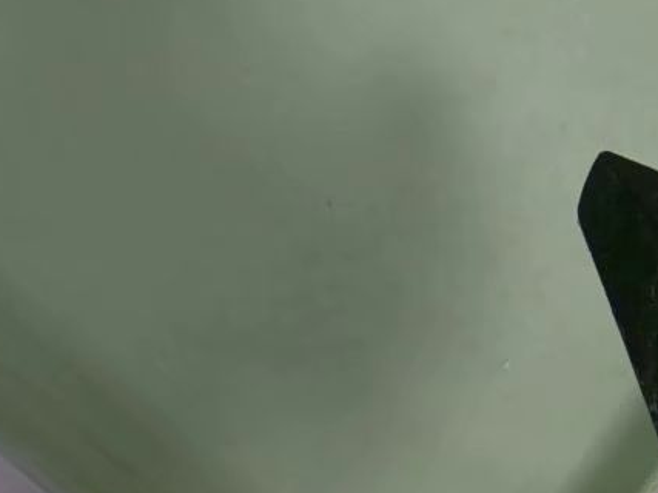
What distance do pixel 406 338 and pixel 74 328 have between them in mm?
63

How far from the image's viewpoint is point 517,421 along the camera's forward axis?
200 mm

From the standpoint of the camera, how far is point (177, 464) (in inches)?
7.25

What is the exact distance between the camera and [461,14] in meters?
0.206

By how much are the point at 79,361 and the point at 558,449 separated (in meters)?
0.092

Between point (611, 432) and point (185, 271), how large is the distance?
86 mm

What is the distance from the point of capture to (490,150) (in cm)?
20.5

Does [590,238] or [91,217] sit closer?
[590,238]

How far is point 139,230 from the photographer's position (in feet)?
0.612

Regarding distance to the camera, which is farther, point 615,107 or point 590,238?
point 615,107

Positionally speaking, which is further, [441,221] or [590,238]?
[441,221]

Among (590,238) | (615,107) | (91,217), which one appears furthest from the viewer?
(615,107)

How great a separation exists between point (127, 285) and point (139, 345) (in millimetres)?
11

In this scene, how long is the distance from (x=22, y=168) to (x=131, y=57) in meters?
0.030

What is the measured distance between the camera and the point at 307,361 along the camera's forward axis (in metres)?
0.192

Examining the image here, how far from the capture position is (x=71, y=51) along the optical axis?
0.187m

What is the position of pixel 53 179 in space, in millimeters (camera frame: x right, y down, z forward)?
(-52, -13, 184)

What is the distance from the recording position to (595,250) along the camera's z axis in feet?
0.411

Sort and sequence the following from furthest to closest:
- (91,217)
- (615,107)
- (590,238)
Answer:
(615,107), (91,217), (590,238)

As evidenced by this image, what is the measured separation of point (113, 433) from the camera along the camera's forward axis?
0.182 m

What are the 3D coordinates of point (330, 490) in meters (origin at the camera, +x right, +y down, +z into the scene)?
(-0.001, 0.045, 0.191)

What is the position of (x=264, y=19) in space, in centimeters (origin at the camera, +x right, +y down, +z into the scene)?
(-1.3, -4.4, 19.6)

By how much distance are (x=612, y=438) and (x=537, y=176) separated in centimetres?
5.1
